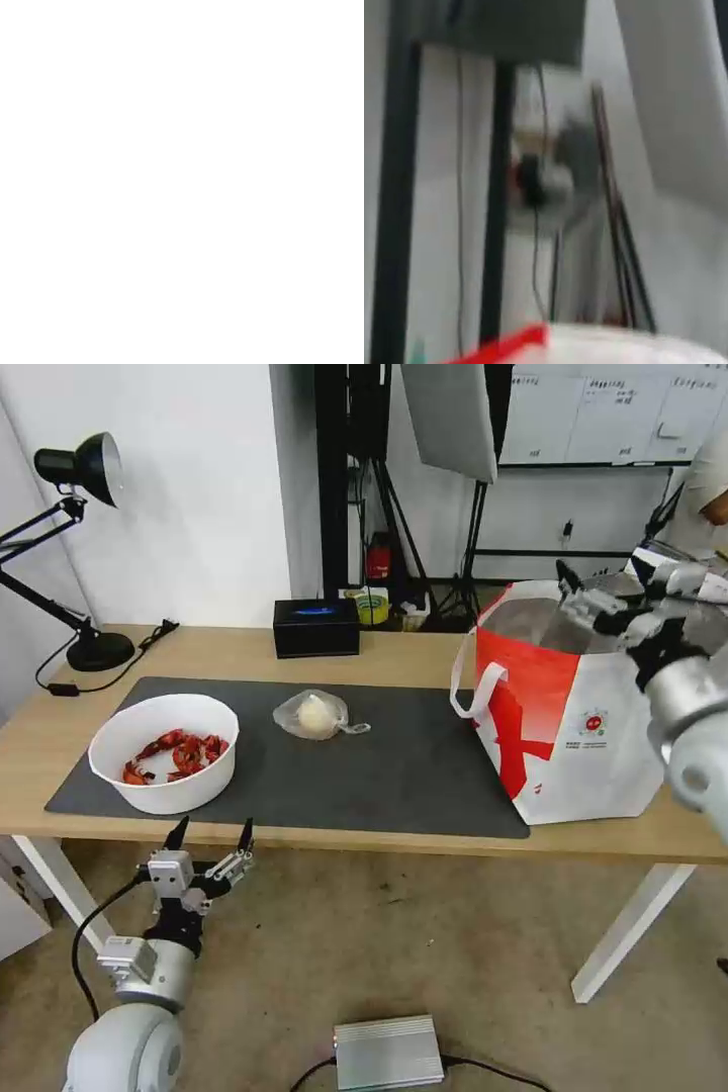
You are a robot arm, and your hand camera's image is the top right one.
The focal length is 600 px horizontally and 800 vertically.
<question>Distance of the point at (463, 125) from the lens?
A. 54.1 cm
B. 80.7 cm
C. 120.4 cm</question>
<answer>C</answer>
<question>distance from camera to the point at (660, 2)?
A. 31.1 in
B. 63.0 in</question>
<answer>B</answer>
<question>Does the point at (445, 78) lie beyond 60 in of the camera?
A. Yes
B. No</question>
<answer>B</answer>
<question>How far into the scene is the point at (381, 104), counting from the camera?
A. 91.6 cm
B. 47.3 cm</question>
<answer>A</answer>
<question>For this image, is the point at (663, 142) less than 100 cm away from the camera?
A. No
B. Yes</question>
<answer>A</answer>
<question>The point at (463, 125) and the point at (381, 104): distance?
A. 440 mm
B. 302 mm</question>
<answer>B</answer>
